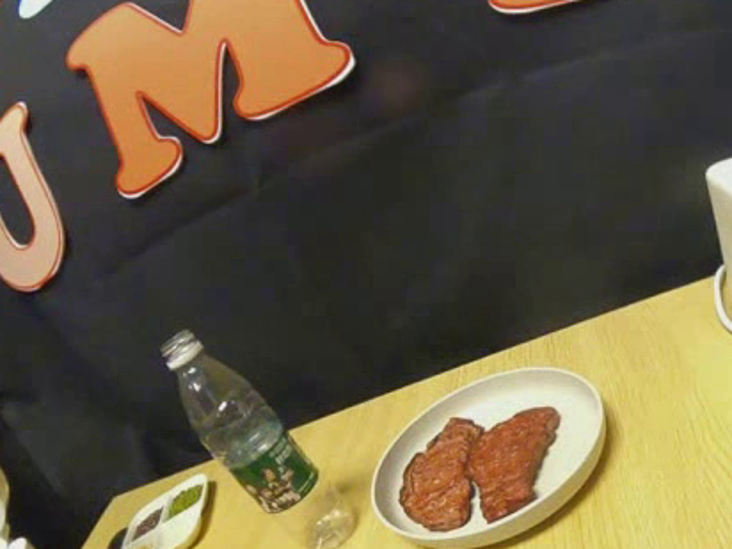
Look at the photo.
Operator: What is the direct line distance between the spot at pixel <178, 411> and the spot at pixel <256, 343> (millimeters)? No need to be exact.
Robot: 194 mm
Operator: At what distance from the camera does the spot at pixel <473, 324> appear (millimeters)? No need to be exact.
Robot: 665 mm
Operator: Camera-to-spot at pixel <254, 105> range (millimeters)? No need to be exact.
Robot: 651 mm
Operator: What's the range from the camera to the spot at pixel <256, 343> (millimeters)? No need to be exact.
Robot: 751 mm
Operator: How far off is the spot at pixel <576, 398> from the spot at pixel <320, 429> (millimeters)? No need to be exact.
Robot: 348 mm
